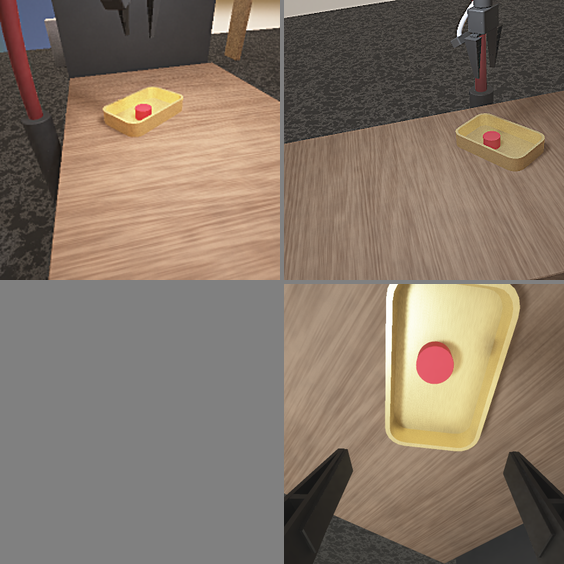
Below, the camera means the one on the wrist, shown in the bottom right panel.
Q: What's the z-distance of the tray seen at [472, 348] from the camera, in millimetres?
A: Its depth is about 292 millimetres.
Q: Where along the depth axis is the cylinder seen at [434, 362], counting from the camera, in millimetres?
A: About 271 millimetres.
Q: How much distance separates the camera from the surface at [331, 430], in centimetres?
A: It's roughly 38.3 centimetres from the lens.
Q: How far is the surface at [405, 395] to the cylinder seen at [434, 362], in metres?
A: Best guess: 0.087 metres.
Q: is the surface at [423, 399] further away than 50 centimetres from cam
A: no
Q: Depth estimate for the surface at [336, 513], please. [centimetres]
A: The surface at [336, 513] sits about 52.6 centimetres away.
